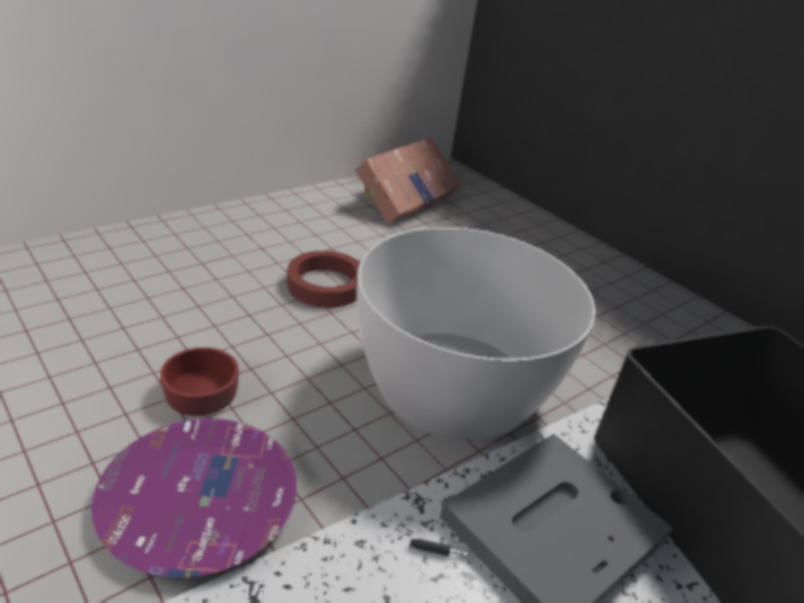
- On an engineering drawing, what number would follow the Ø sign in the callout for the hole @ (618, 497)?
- approx. 16 mm
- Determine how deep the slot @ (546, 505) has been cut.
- approx. 9 mm
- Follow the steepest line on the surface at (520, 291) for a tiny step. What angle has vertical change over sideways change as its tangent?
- approx. 78 deg
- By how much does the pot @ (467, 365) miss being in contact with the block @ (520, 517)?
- approx. 26 mm
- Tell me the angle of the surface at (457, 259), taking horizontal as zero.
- approx. 82 deg
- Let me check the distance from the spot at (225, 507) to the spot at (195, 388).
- approx. 155 mm
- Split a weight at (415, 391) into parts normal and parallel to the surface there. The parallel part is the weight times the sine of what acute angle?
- approx. 76 deg
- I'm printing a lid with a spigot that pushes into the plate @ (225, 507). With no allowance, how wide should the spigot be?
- approx. 157 mm
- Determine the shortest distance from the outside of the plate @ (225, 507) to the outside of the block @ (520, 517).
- approx. 126 mm
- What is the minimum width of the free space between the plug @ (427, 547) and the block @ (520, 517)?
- approx. 8 mm
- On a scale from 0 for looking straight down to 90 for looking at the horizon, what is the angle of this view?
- approx. 56 deg
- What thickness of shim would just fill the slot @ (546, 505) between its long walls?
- approx. 19 mm
